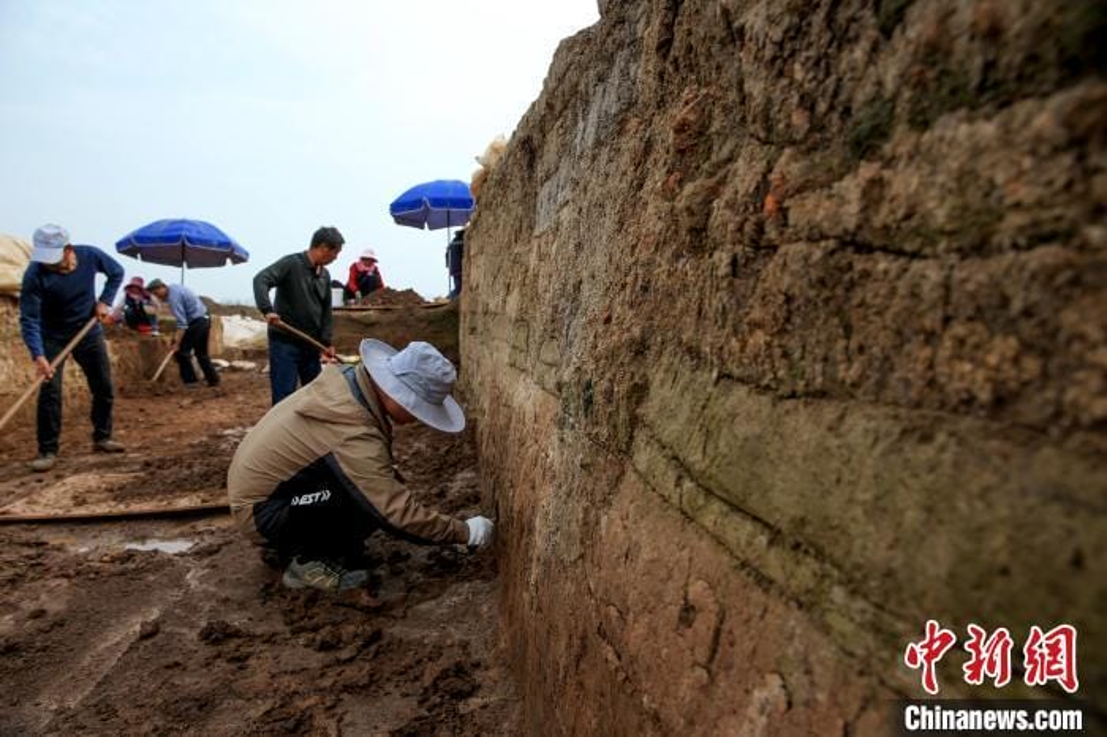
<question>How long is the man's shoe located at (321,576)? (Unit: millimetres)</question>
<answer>Best guess, 292 millimetres.</answer>
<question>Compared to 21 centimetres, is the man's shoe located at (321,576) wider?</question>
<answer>No</answer>
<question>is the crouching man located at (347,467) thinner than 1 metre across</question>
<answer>Yes</answer>
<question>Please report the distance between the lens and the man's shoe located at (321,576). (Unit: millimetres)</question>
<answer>2911 millimetres.</answer>
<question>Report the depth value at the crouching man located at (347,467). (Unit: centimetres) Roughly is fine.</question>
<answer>274 centimetres.</answer>
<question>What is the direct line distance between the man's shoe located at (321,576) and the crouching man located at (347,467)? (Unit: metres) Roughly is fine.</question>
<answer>~0.46 metres</answer>
